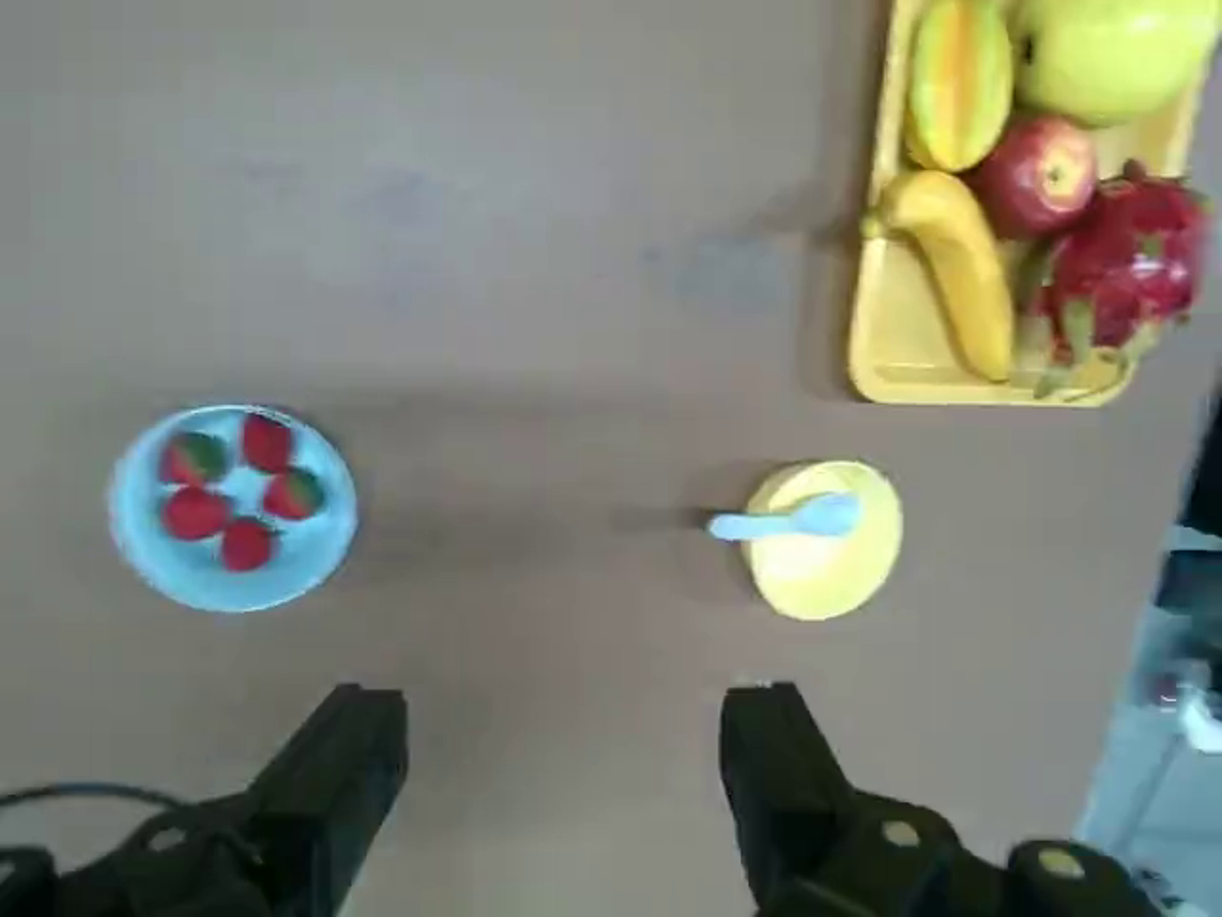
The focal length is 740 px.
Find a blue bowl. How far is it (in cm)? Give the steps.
Position in the image: (184, 572)
Opposite edges: (232, 405), (232, 612)
Size in pixels = 612 - 405 = 207 px
Physical size ≈ 11.9 cm
Distance from the camera = focal length · physical size / size in pixels = 740 · 11.9 / 207 = 42.5 cm
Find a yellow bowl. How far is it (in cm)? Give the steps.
Position in the image: (812, 577)
Opposite edges: (758, 540), (900, 540)
Size in pixels = 900 - 758 = 142 px
Physical size ≈ 10.4 cm
Distance from the camera = focal length · physical size / size in pixels = 740 · 10.4 / 142 = 54.2 cm
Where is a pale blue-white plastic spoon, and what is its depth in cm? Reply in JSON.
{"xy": [829, 514], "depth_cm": 55.0}
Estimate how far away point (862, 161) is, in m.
0.511
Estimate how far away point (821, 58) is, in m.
0.485
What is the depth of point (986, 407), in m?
0.594
